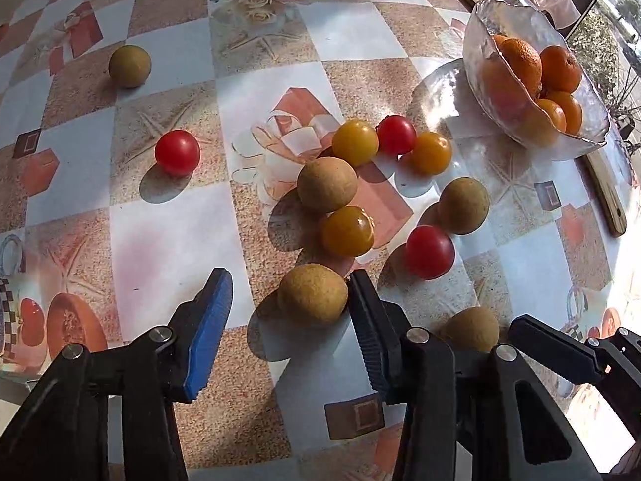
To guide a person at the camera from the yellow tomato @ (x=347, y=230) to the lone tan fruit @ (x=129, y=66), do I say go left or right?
left
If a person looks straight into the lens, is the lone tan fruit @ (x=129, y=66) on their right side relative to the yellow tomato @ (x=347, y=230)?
yes
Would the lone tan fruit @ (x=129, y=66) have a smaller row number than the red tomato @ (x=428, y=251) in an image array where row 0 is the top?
yes
